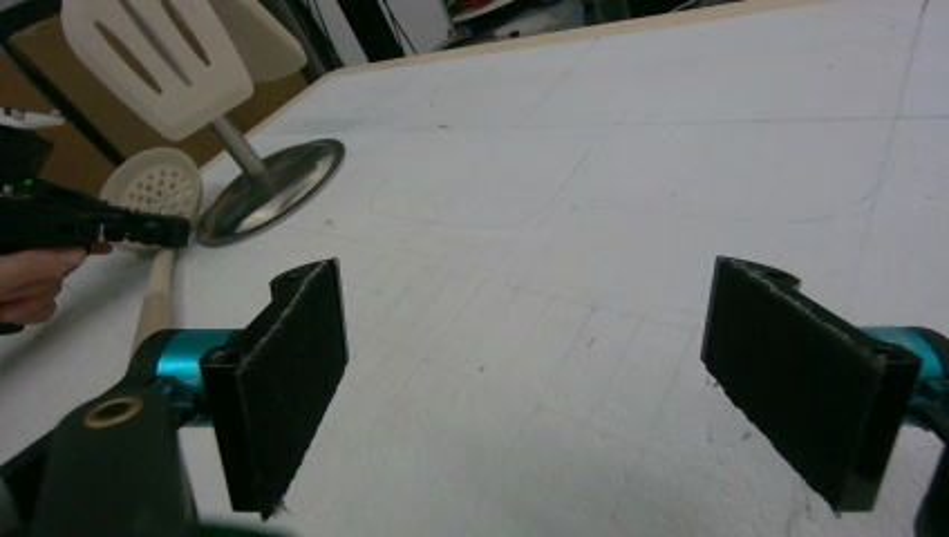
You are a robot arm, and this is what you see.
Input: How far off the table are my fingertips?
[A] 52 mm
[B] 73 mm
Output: B
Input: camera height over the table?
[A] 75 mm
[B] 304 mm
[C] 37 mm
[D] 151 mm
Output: D
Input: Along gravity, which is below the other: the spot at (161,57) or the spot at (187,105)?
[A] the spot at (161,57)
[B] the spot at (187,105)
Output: B
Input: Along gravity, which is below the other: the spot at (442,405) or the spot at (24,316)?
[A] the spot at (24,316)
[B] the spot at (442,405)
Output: B
